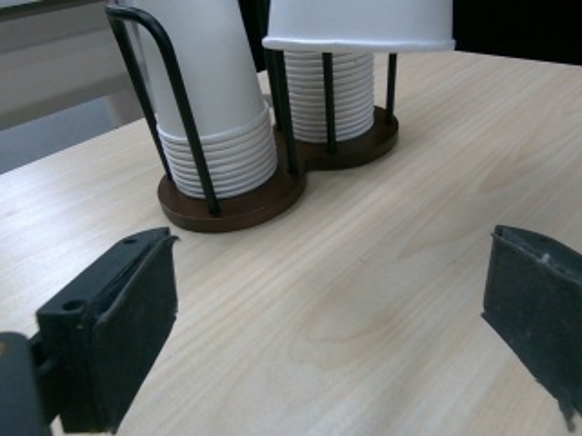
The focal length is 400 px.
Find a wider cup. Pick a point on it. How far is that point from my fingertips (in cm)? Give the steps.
Where the fingertips would meet: pixel (333, 244), depth ≈ 11.4 cm
Wider cup: pixel (359, 26), depth ≈ 13.8 cm
Forward = object depth - fingertip depth = 13.8 - 11.4 = 2.4 cm
Right of the fingertips ≈ 1.1 cm
Down from the fingertips ≈ -7.5 cm
Straight-line distance = sqrt(forward^2 + right^2 + down^2) = sqrt(2.4^2 + 1.1^2 + (-7.5)^2) = 8.0 cm
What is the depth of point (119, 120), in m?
1.832
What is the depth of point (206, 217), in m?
0.246
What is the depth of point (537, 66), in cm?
43.8
